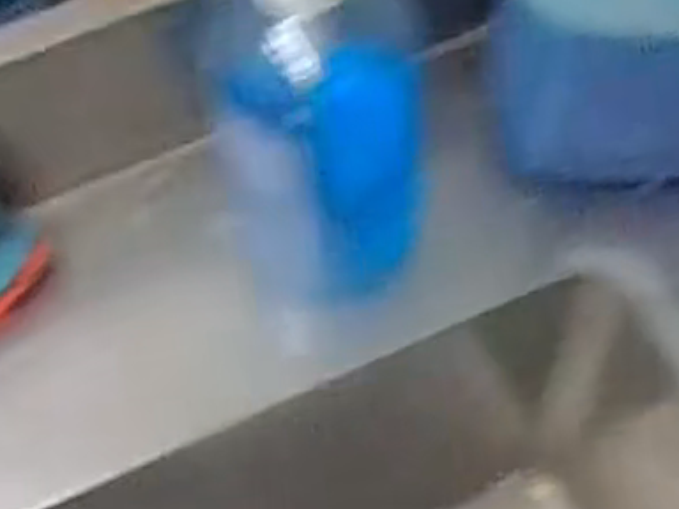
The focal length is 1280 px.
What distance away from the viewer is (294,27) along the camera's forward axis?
1.713ft

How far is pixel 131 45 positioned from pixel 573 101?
217 millimetres

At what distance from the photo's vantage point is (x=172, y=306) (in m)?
0.675

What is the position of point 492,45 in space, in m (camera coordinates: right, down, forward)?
(0.076, -0.103, 0.639)

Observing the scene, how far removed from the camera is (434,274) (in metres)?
0.689

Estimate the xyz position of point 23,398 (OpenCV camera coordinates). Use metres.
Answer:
(-0.159, 0.073, 0.646)

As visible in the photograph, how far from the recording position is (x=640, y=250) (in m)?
0.652

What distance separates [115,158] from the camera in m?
0.674

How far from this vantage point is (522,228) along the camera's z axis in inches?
26.55

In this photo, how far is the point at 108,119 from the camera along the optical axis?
664 mm

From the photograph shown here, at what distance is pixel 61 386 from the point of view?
655 mm

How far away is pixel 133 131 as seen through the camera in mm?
666

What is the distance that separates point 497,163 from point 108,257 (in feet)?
0.679

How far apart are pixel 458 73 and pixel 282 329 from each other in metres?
0.164

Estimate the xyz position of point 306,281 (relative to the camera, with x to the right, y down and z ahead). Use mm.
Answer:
(-17, 15, 676)
